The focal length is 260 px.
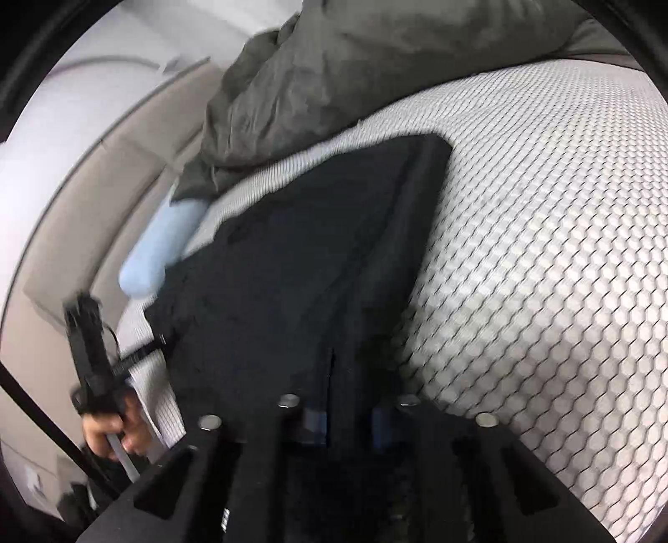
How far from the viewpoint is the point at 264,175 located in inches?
21.01

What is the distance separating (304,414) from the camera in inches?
3.03

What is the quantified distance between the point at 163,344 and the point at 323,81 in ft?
1.628

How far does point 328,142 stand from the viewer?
41.3 cm

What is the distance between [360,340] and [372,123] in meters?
0.351

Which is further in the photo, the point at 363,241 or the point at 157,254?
the point at 157,254

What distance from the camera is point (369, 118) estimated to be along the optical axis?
0.362m

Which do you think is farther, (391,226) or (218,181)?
(218,181)

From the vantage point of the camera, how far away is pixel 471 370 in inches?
4.32

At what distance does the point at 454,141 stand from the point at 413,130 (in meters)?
0.077

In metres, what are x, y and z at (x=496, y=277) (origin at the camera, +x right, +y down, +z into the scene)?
(0.084, -0.006, 0.124)

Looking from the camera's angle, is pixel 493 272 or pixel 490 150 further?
pixel 490 150

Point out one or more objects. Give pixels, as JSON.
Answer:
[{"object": "pants", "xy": [300, 259]}]

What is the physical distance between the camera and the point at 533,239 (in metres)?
0.118

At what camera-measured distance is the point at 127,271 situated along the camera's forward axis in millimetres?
709

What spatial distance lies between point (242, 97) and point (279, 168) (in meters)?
0.291

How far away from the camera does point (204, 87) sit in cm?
115.7

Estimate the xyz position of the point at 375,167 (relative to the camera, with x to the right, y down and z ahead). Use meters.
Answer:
(0.028, -0.098, 0.196)
